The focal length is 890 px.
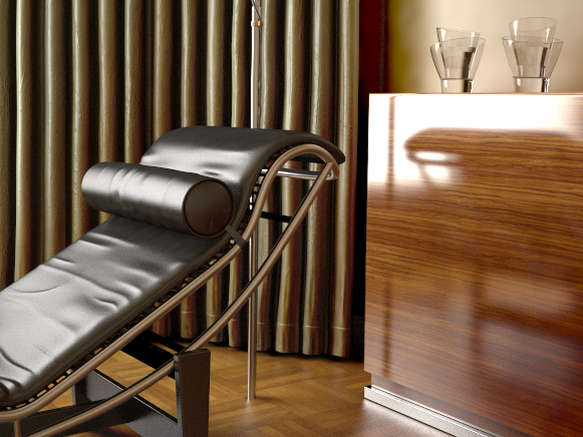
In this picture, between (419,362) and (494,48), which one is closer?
(419,362)

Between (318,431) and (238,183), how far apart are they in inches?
31.0

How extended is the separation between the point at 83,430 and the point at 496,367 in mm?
989

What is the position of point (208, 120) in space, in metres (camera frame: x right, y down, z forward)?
(-0.29, -0.34, 3.12)

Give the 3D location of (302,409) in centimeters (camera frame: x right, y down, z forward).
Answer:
(3, 54, 255)

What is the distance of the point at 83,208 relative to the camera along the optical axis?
3.15 m

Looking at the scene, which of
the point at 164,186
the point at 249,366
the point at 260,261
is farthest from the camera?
the point at 260,261

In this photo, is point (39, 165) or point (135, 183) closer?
point (135, 183)

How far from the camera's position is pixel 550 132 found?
1998 millimetres

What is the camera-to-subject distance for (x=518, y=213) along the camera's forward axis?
6.87 feet

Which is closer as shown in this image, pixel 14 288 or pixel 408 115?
pixel 14 288

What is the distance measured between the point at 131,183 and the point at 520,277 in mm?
941

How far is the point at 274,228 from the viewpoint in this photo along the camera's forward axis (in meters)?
3.05

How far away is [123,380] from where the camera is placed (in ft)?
9.24

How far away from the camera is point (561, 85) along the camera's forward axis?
2.50 m

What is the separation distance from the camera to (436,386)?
2371 millimetres

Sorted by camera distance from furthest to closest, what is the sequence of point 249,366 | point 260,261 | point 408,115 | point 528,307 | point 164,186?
point 260,261, point 249,366, point 408,115, point 528,307, point 164,186

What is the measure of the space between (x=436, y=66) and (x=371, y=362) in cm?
87

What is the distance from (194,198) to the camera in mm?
1874

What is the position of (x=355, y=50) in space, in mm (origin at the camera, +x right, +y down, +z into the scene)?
(215, -562, 2925)

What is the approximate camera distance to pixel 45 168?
3157mm

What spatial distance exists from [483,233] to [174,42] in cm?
144

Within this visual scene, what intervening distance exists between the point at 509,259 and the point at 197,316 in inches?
56.6
